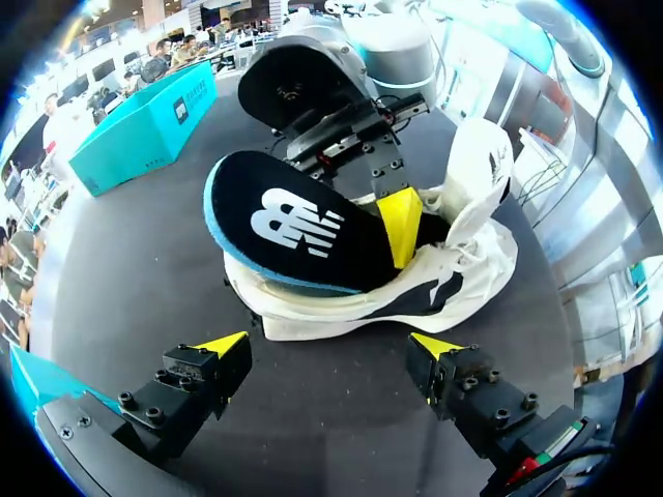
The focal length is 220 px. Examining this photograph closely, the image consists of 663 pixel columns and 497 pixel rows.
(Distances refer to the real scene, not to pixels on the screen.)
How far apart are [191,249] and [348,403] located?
9.46 inches

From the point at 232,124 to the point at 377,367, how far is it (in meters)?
0.493

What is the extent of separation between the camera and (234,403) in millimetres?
153

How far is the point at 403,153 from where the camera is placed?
0.329 meters

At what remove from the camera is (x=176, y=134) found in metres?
0.304

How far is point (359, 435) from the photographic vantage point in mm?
144

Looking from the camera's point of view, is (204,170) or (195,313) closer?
(195,313)

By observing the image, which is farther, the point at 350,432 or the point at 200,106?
the point at 200,106

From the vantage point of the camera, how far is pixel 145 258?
21.9 centimetres

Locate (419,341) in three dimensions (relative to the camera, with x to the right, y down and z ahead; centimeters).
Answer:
(4.1, 4.0, 8.9)

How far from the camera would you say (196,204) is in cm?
26.2

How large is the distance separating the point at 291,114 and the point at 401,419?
0.266 m

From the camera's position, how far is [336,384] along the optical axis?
0.169 m

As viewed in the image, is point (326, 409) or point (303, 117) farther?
point (326, 409)

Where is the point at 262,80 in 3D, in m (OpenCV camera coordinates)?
(-0.040, -0.104, 0.096)

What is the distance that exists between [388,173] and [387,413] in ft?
0.644

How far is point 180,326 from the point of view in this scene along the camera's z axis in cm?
18.3
